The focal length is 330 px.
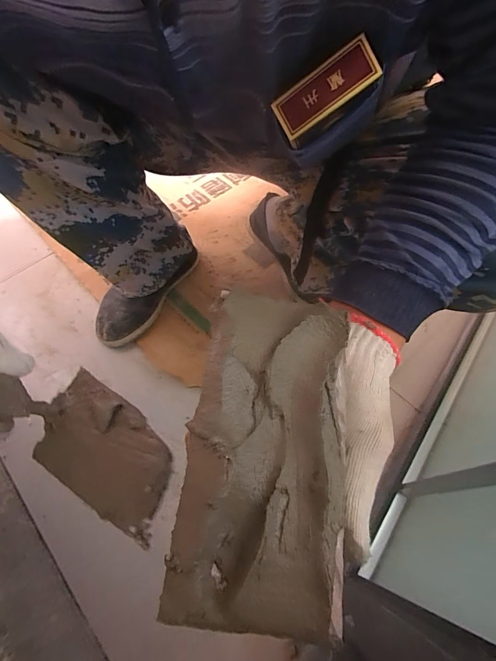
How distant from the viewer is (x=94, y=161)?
1.148ft

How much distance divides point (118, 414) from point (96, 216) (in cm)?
30.9

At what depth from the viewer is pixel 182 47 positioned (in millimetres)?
183

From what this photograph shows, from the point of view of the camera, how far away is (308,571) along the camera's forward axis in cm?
15.5

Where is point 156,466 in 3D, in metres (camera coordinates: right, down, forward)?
(-0.052, 0.078, 0.191)

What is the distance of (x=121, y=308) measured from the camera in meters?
0.60

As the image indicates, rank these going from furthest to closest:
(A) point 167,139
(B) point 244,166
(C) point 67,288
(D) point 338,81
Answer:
(C) point 67,288 > (B) point 244,166 > (A) point 167,139 > (D) point 338,81

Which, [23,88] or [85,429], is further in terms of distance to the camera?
[23,88]

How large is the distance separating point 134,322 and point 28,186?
0.922 feet

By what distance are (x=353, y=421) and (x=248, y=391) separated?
63 millimetres

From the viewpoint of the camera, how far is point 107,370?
0.59m

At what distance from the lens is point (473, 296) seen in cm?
30.7

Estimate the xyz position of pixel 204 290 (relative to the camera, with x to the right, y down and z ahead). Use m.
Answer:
(-0.088, -0.081, 0.674)

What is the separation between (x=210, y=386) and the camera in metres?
0.19

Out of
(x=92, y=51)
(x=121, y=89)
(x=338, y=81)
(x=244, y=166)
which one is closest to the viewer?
(x=338, y=81)

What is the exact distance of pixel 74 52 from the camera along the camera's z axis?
215 mm

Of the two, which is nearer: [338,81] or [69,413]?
[338,81]

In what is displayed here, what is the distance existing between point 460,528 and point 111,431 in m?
0.57

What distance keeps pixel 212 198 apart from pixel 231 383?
72.5cm

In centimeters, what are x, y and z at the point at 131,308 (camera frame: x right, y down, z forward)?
(-21.0, -3.9, 60.1)

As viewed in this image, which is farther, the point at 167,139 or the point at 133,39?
the point at 167,139

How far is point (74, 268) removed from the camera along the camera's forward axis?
2.283 feet

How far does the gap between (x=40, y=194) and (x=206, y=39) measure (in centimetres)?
27.1
